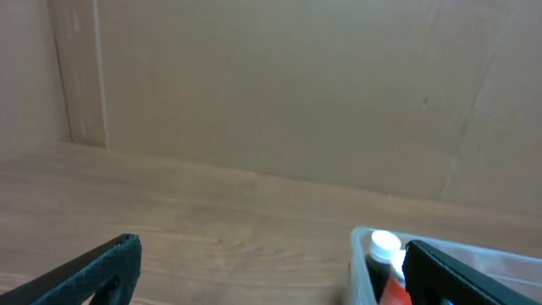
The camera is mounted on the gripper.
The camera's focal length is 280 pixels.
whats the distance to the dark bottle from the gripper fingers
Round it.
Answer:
24 centimetres
